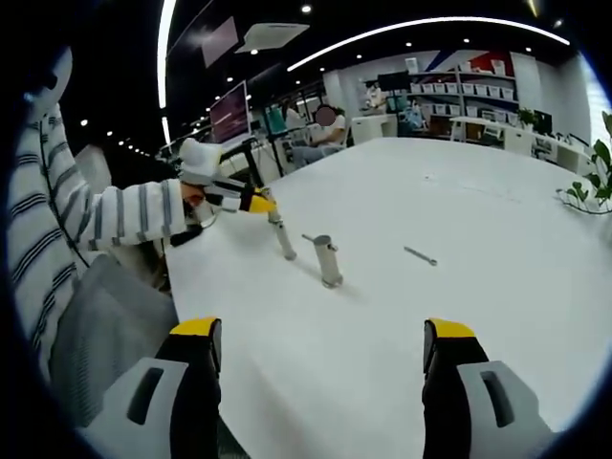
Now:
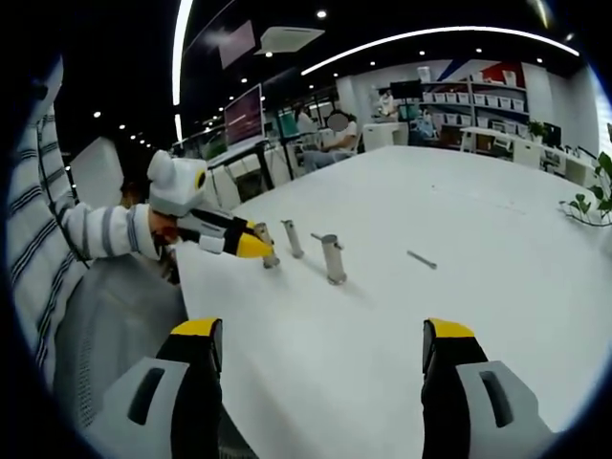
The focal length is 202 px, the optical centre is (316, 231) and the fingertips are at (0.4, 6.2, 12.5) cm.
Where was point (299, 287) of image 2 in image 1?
[294, 289]
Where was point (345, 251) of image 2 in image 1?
[339, 251]
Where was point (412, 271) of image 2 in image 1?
[409, 268]
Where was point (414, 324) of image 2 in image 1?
[413, 323]
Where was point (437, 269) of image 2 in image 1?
[437, 265]
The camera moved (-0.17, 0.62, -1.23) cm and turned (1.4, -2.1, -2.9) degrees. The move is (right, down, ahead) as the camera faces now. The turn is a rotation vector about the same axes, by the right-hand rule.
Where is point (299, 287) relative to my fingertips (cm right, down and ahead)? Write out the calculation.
In image 1: (294, 289)
Lens distortion: small
Corrected for the turn = (294, 289) rotated by (-1.4, 2.1, 2.9) degrees = (298, 293)
Parallax in y = 293 - 287 = 6 px, too small to triangulate
Estimated depth: about 26.5 cm
Right of the camera: about -2.2 cm
Down from the camera: about 7.5 cm
From the fingertips = (right, down, depth) - fingertips = (-2.2, 7.5, 26.5) - (0.4, 6.2, 12.5) = (-2.6, 1.3, 14.0) cm
If I closed now, would that point be between the fingertips? no
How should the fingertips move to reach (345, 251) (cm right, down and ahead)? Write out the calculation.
In image 1: (339, 251)
Lens distortion: small
Corrected for the turn = (339, 251) rotated by (-1.4, 2.1, 2.9) degrees = (345, 257)
Parallax in y = 257 - 251 = 6 px, too small to triangulate
Estimated depth: about 31.3 cm
Right of the camera = (x - centre x) * depth / focal length = (345 - 316) * 31.3 / 202 = 4.5 cm
Down from the camera = (y - centre y) * depth / focal length = (251 - 231) * 31.3 / 202 = 3.1 cm
From the fingertips = (right, down, depth) - fingertips = (4.5, 3.1, 31.3) - (0.4, 6.2, 12.5) = (4.1, -3.1, 18.8) cm
If I closed now, would that point be between the fingertips? no
